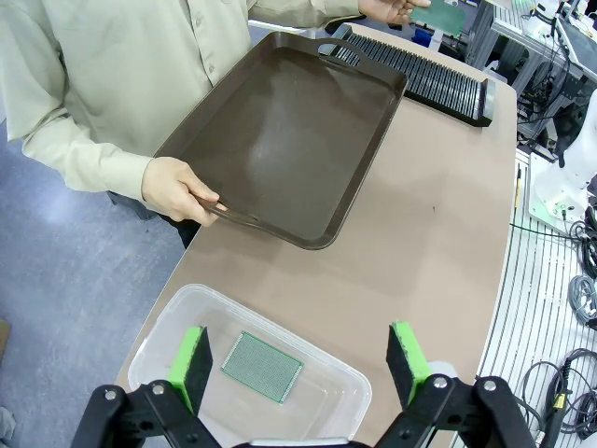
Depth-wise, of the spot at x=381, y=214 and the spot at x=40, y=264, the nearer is the spot at x=381, y=214.
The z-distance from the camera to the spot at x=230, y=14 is 51.3 cm.
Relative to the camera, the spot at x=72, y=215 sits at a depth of 159.7 cm.
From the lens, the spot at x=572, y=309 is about 70.3 cm away.
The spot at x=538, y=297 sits 71.9 cm from the camera.
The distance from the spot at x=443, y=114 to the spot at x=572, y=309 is 65.8 cm.
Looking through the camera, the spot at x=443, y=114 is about 77.6 cm away.
